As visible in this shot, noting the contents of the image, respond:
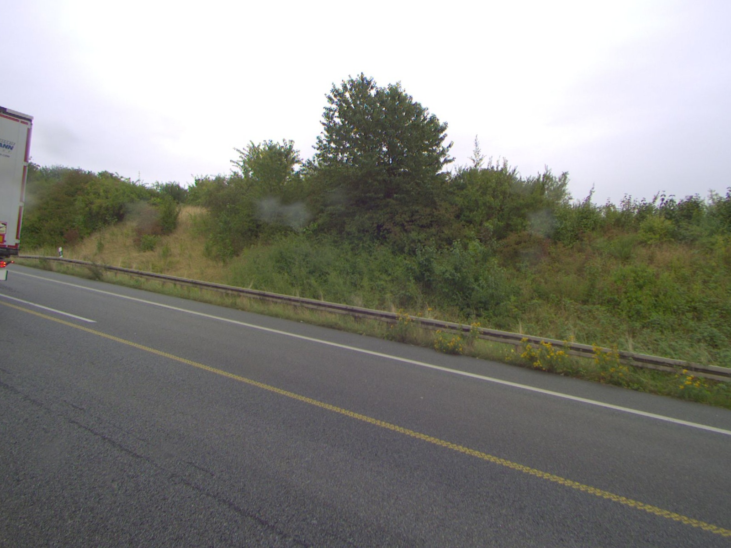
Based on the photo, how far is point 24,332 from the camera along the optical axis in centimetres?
746

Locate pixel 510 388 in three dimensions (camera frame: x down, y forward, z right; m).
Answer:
(2.03, 8.18, 2.65)

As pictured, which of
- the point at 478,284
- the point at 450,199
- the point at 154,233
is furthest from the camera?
the point at 154,233

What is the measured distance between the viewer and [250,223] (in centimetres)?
2837

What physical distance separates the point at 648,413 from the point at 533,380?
2.31 metres

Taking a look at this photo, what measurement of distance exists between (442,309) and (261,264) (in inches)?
392

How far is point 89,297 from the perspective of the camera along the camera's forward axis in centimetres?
1384

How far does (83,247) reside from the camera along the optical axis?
33848mm

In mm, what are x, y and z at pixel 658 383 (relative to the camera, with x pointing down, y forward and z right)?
(2380, 10027, 6590)

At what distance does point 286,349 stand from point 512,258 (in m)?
13.8

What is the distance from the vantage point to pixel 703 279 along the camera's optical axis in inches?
623

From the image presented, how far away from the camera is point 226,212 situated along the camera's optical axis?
88.7 ft

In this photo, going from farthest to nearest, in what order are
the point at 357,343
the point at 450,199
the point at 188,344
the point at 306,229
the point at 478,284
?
1. the point at 306,229
2. the point at 450,199
3. the point at 478,284
4. the point at 357,343
5. the point at 188,344

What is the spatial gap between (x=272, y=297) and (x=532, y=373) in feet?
31.9

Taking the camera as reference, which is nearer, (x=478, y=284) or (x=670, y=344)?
(x=670, y=344)

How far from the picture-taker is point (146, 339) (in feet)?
26.6

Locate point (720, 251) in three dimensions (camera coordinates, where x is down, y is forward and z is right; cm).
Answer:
(-78, 1604, 1268)

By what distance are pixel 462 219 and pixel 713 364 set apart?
13.1 m

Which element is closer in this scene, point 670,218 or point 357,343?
point 357,343

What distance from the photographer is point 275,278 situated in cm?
1819

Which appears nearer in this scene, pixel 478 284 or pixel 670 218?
pixel 478 284

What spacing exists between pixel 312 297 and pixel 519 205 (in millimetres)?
9998

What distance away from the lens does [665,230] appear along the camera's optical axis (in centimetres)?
1832
